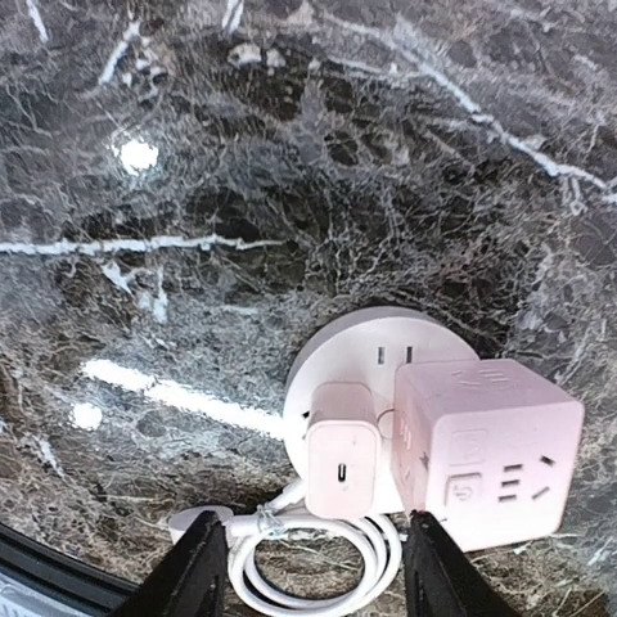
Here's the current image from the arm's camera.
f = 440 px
Compared with the jaws, is the pink plastic cube at <487, 445> on the left or the right? Right.
fingertips to the pink plastic cube at <487, 445>, forward component along the tool axis only? About 4.0cm.
